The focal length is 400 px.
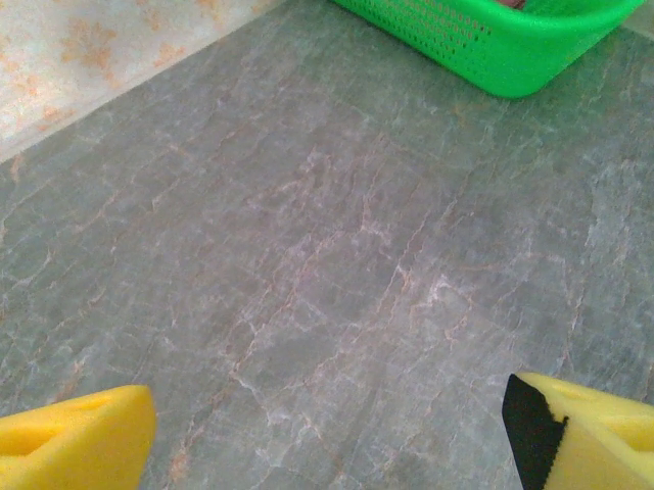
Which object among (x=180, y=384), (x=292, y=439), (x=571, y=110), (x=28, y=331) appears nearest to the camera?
(x=292, y=439)

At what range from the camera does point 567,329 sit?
0.267 meters

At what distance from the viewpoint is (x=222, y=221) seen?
1.091 ft

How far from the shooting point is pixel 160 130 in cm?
39.0

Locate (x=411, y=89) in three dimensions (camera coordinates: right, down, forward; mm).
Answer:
(86, -152, 387)

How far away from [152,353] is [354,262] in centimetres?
15.9

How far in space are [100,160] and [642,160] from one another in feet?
1.557

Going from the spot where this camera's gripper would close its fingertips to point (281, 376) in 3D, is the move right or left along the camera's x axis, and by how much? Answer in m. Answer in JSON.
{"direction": "left", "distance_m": 0.028}

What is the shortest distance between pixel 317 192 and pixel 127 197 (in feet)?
0.554

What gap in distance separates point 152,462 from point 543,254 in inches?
11.87

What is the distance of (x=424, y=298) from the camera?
0.285m

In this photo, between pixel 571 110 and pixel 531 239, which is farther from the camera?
pixel 571 110

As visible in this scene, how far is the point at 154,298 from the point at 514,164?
0.309 meters

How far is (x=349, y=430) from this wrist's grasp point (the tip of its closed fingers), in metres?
0.175

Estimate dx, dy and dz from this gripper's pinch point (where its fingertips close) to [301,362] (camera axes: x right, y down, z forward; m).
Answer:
(-0.015, 0.044, 0.178)

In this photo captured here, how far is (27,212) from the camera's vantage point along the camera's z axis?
356 mm

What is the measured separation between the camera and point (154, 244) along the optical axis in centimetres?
32.7

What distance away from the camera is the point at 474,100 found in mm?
373

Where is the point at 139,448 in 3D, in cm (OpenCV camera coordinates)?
(-4.0, 4.5, 8.8)

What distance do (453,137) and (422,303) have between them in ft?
0.527

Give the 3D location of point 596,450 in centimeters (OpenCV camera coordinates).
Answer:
(4.3, 3.2, 6.3)

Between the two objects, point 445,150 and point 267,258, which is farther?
point 445,150

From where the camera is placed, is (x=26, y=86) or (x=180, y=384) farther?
(x=26, y=86)

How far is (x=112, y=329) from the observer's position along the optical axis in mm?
295

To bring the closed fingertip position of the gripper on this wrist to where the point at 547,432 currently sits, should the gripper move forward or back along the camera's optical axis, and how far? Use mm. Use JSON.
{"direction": "back", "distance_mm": 17}

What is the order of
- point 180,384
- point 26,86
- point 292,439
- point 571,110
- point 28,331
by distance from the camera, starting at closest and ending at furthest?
point 292,439 < point 180,384 < point 28,331 < point 571,110 < point 26,86

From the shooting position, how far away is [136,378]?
0.276m
